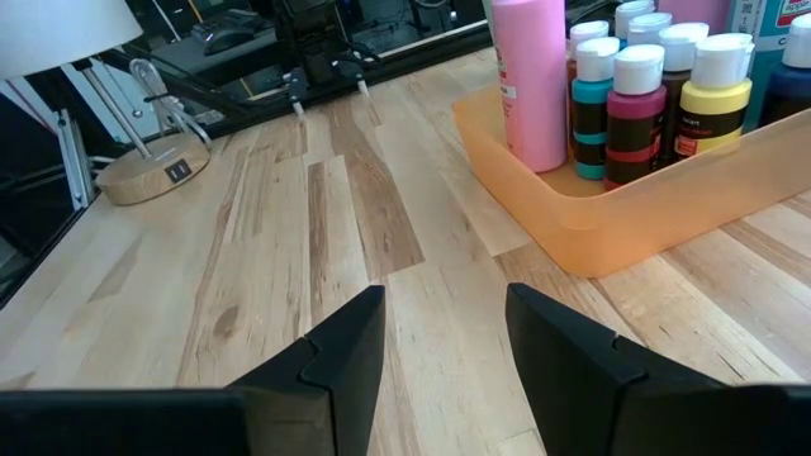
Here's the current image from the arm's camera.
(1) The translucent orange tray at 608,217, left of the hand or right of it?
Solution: right
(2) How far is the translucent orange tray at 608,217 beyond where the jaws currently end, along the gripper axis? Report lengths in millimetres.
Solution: 106mm
